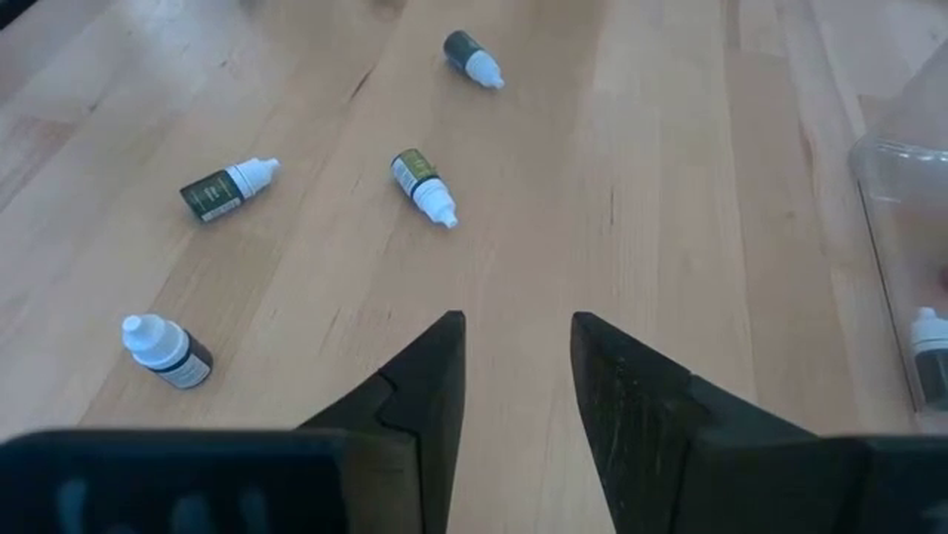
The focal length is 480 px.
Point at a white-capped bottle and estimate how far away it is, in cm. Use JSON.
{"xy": [412, 171], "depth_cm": 24.6}
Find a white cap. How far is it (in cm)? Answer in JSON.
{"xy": [482, 67], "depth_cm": 29.5}
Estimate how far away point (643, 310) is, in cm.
23.5
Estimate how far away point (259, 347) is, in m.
0.210
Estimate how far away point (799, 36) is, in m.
0.363
